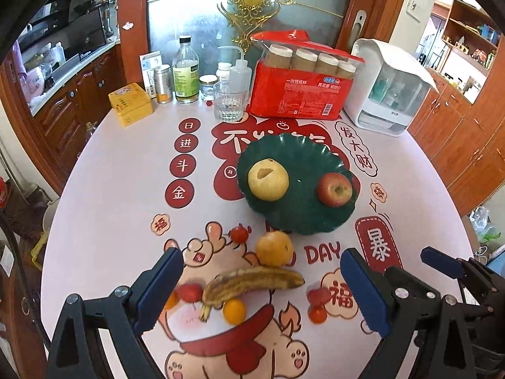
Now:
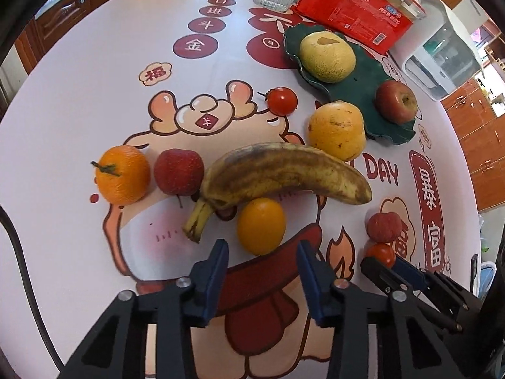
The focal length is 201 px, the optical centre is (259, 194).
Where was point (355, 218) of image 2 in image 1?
[299, 293]
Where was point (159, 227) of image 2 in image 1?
[186, 317]
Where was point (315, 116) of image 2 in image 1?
[256, 246]
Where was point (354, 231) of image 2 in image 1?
[299, 301]
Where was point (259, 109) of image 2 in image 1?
[227, 241]
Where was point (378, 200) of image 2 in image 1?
[318, 277]
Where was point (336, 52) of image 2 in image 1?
[269, 183]
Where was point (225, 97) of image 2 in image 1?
[206, 238]
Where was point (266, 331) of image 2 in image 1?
[249, 361]
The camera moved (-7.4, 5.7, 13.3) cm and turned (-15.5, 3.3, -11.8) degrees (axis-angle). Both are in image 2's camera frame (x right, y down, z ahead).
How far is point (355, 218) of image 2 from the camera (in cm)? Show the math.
In image 1: (299, 293)
Lens distortion: too large to triangulate
Depth by eye ≈ 17.6 cm
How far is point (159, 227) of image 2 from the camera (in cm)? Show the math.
In image 1: (186, 317)
Lens distortion: too large to triangulate
Depth by eye ≈ 12.6 cm
